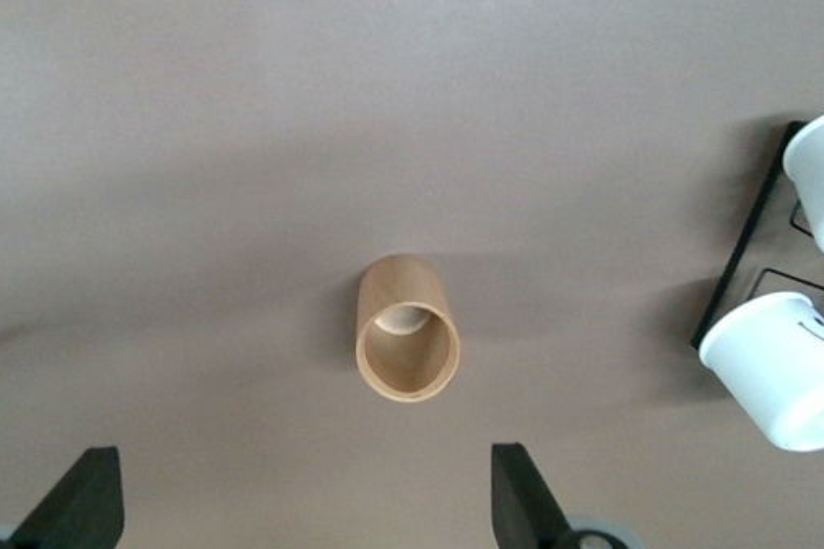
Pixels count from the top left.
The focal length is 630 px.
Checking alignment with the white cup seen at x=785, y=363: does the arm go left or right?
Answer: Right
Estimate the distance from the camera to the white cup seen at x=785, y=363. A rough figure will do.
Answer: About 45 centimeters
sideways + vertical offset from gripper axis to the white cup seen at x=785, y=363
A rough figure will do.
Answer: 33 centimeters right / 7 centimeters down
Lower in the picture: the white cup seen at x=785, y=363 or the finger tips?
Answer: The finger tips
